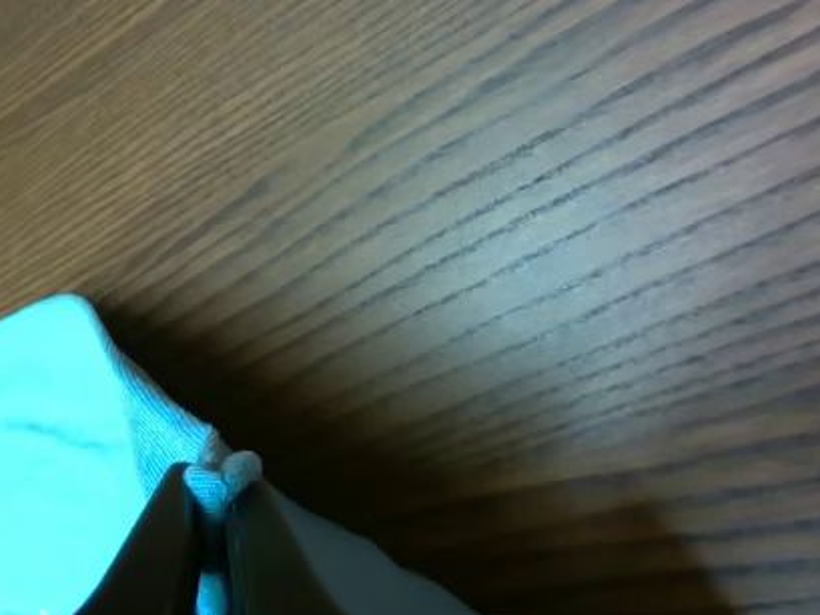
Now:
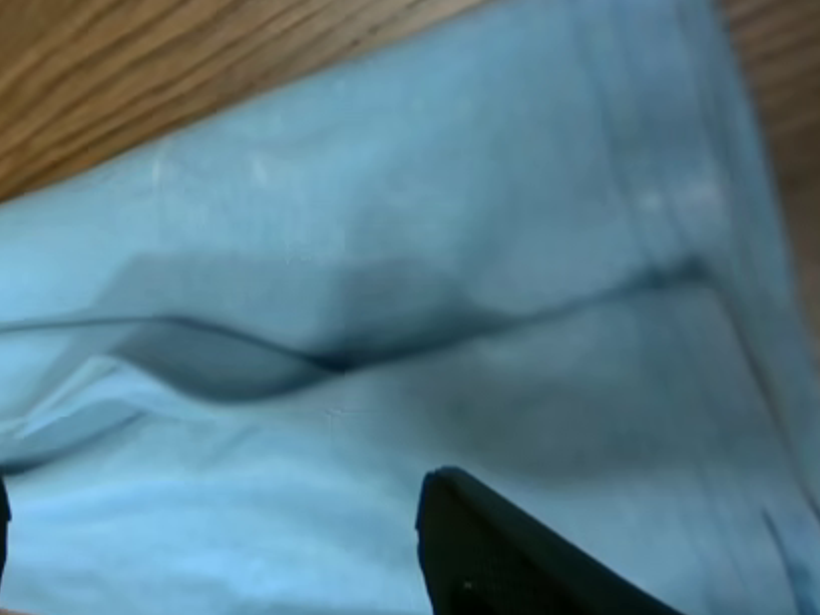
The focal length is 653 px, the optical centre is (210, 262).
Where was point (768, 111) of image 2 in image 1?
out of view
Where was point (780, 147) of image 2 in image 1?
out of view
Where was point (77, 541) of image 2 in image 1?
out of view
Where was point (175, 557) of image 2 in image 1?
out of view
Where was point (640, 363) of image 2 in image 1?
out of view
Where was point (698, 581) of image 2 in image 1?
out of view
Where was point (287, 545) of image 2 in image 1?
out of view
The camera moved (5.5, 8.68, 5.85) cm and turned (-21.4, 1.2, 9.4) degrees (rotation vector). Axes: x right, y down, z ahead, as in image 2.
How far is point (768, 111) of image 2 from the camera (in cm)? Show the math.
In image 1: out of view, so can't triangulate
Depth ≈ 12.4 cm
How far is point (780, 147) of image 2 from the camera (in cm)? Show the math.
In image 1: out of view, so can't triangulate
Depth ≈ 12.4 cm
